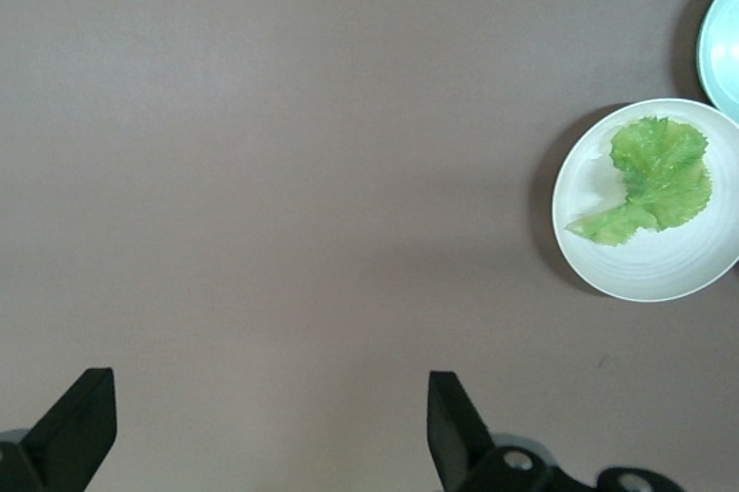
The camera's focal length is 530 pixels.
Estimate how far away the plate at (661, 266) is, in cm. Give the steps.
Actual size ~ 22.1 cm
Edge pixels: (645, 102), (645, 300)
Size in pixels = 300 - 102 = 198 px
Depth = focal length * actual size / size in pixels = 530 * 22.1 / 198 = 59.2 cm
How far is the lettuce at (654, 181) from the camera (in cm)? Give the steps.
Actual size ~ 14.3 cm
Edge pixels: (623, 243), (684, 123)
Size in pixels = sqrt((684 - 623)**2 + (243 - 123)**2) = 135 px
Depth = focal length * actual size / size in pixels = 530 * 14.3 / 135 = 56.1 cm
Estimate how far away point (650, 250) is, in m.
0.604
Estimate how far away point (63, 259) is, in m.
0.642
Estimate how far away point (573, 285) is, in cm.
62.2
